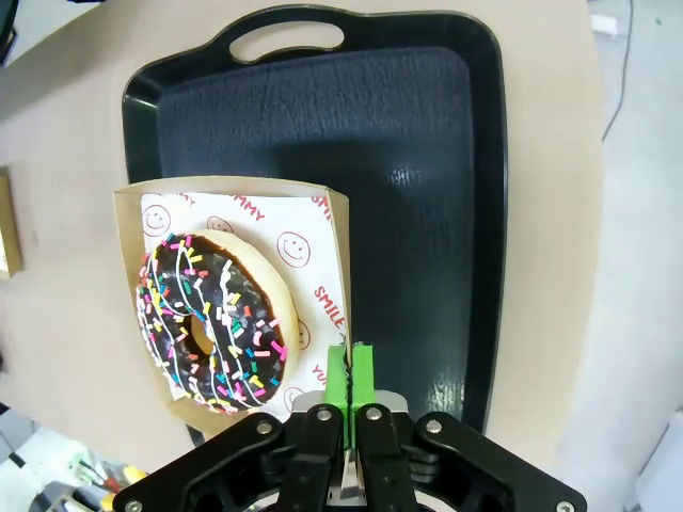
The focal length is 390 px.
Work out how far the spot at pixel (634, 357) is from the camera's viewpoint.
1.091 meters.
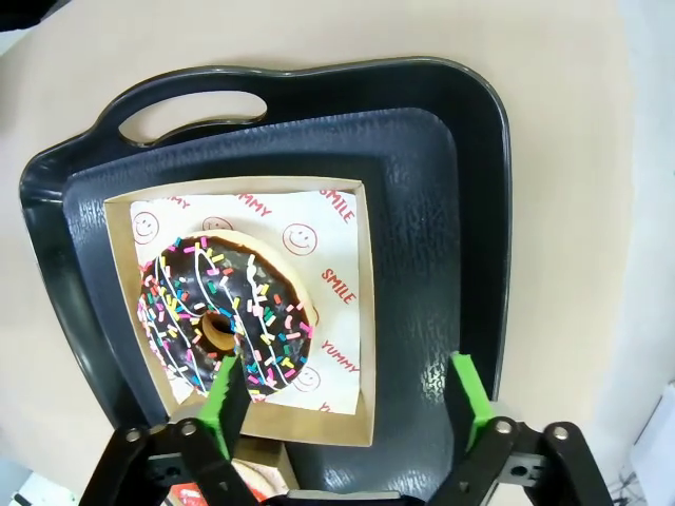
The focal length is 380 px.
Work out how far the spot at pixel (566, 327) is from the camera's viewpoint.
0.192 meters.
